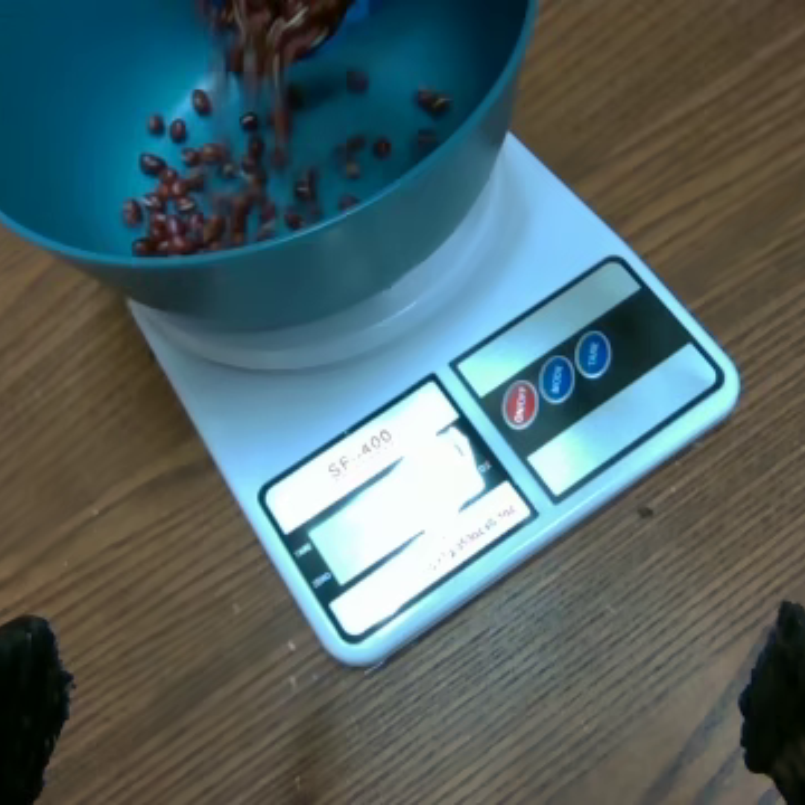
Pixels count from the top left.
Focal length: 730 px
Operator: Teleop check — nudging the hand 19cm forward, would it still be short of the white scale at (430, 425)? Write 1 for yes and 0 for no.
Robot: 0
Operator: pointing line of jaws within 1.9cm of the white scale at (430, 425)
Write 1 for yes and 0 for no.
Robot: 0
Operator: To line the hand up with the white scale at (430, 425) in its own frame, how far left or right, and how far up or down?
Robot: 0.4cm right, 3.4cm down
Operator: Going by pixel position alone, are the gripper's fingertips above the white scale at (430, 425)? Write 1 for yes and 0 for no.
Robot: 0
